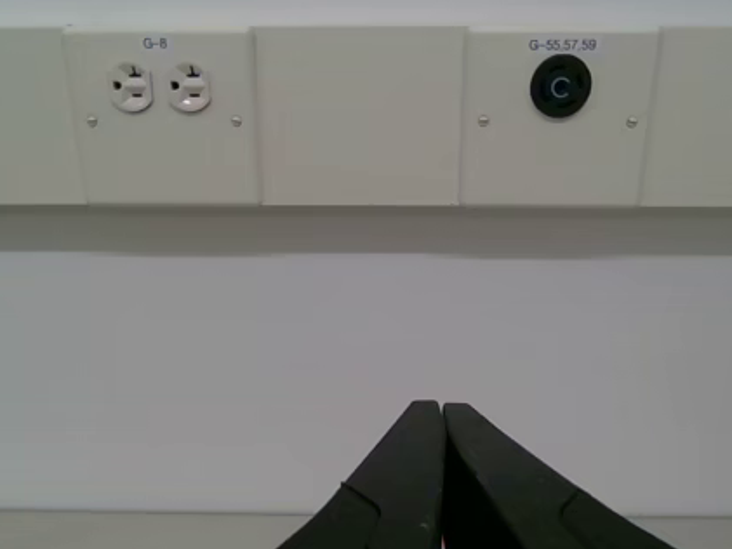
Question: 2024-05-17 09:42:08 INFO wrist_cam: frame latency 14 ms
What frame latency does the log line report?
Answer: The log line reports a frame latency of 14 ms.

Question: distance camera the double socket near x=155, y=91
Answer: Its depth is about 45.8 cm.

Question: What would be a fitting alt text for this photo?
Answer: A dark gripper points toward a white wall with a pale strip of electrical outlets running across it.

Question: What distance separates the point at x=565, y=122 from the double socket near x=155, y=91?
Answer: About 27.5 cm.

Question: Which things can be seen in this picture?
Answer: In view are a pale panel strip with labels and screws, two white outlets, a round black socket, a white wall and a dark gripper.

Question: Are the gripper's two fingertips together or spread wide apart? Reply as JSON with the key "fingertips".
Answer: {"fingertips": "together"}

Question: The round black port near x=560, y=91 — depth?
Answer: 44.8 cm, roughly.

